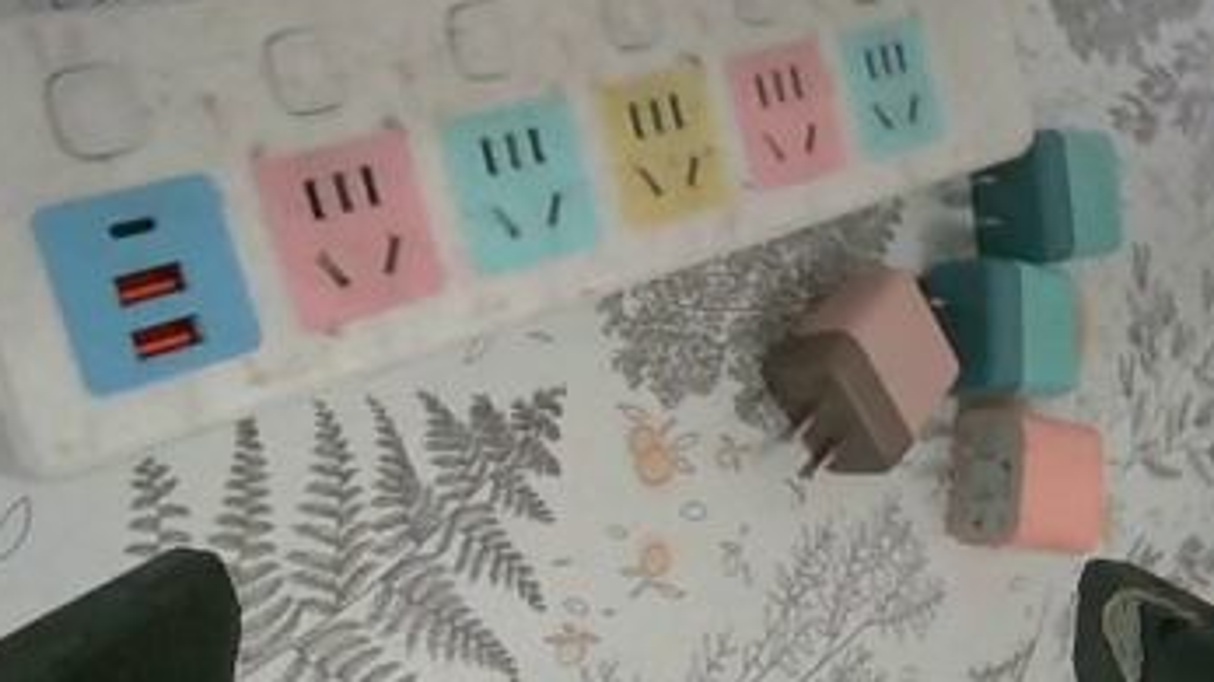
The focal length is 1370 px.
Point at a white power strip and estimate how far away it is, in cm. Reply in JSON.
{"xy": [197, 208], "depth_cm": 25.0}
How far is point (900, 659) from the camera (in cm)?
41.3
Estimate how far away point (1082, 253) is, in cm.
43.2
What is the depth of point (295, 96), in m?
0.261
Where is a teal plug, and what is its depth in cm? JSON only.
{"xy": [1005, 313], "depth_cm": 40.6}
